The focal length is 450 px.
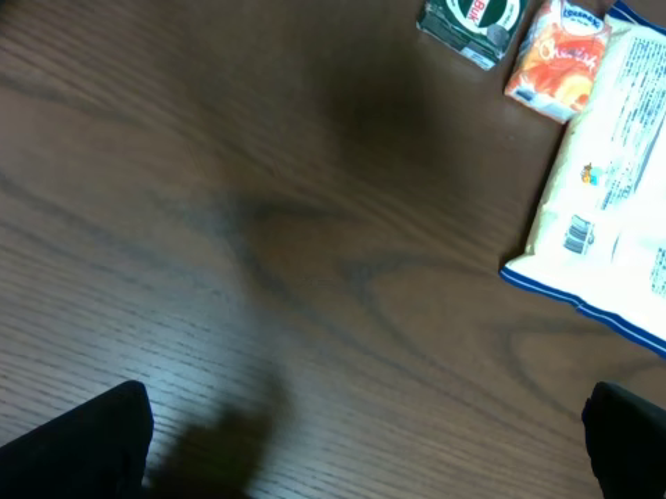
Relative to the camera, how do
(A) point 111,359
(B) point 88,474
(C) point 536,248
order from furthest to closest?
(C) point 536,248, (A) point 111,359, (B) point 88,474

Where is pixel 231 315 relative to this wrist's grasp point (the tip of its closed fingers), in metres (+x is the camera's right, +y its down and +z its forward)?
(-0.065, 0.005, 0.177)

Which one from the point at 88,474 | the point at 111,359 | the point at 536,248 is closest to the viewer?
the point at 88,474

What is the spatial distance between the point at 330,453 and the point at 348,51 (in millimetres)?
258

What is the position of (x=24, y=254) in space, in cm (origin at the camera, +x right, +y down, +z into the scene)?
(-16.7, 0.3, 25.4)

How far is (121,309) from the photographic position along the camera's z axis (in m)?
0.261

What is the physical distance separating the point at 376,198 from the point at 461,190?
0.201ft

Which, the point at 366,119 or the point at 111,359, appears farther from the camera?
the point at 366,119

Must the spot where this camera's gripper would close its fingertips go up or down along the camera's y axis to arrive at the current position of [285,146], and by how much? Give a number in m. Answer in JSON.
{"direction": "up", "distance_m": 0.099}

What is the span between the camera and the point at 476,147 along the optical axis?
309mm

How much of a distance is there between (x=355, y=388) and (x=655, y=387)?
237 millimetres

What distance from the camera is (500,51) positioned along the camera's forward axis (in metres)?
0.291

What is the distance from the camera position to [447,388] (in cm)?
29.5

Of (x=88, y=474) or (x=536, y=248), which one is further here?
(x=536, y=248)

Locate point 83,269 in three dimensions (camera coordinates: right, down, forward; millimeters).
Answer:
(-138, 11, 259)

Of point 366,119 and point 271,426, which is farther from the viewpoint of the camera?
point 366,119

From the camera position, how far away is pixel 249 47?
0.933ft

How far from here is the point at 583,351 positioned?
31.6cm

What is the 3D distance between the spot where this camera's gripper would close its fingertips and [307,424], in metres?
0.197

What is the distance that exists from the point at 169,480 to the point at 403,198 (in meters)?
0.219

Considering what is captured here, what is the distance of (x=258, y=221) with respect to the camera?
0.279 metres

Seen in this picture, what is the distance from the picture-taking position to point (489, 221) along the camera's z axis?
308 millimetres

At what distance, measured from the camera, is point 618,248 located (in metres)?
0.282

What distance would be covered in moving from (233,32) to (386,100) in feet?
0.343

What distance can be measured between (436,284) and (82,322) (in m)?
0.212

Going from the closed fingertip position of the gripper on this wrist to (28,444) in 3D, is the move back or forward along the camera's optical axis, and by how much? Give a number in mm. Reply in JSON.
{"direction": "back", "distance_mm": 23}

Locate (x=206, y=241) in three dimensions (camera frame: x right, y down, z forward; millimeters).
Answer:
(-74, -5, 272)
